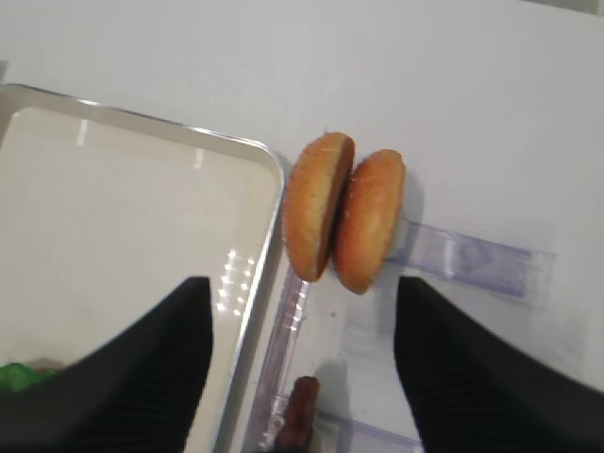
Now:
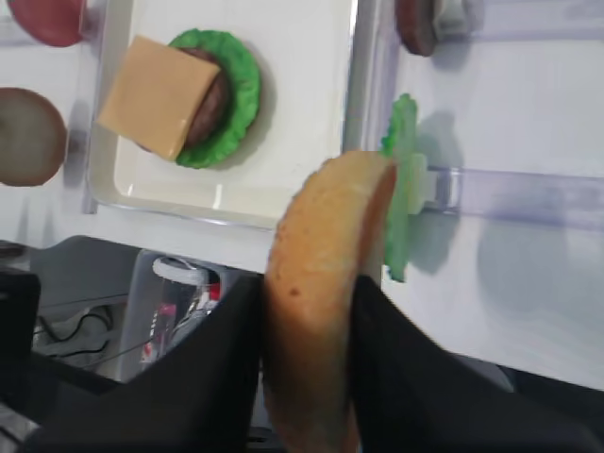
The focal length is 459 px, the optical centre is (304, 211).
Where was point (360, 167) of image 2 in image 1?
moved
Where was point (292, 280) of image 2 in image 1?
out of view
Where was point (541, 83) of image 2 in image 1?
out of view
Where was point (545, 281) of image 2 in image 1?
out of view
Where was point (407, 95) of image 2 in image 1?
out of view
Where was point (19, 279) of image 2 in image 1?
out of view
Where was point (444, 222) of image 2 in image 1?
out of view
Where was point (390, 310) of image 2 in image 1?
on the gripper
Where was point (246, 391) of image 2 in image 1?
on the gripper
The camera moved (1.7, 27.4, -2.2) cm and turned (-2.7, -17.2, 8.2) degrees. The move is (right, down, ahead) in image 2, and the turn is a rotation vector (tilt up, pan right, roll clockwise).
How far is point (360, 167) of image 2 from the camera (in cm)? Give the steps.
Same point in image 1: it moved, so can't triangulate
Depth: about 11.9 cm
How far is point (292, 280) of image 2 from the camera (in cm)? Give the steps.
Same point in image 1: out of view, so can't triangulate
Depth: about 10.1 cm
